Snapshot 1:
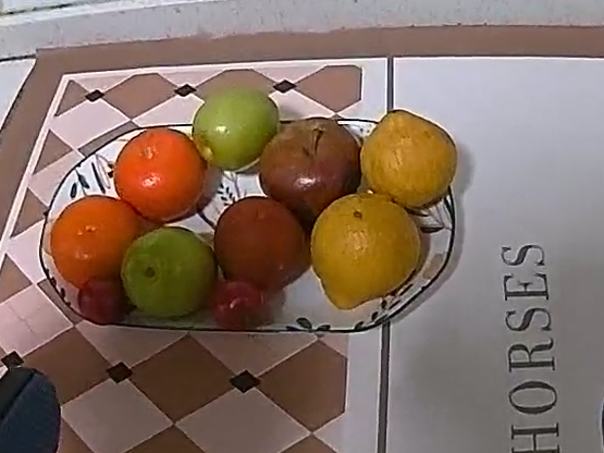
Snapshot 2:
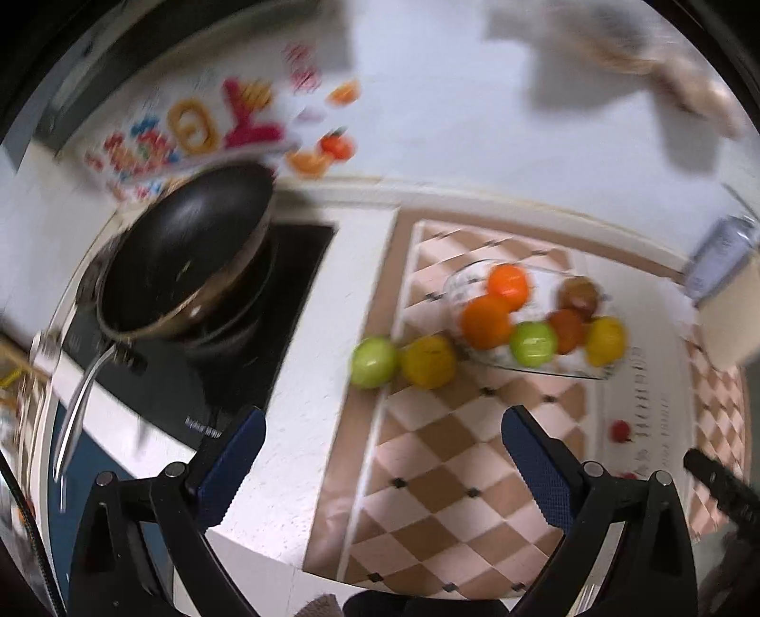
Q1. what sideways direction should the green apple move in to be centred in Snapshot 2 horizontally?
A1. Left.

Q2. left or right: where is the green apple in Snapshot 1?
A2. Left.

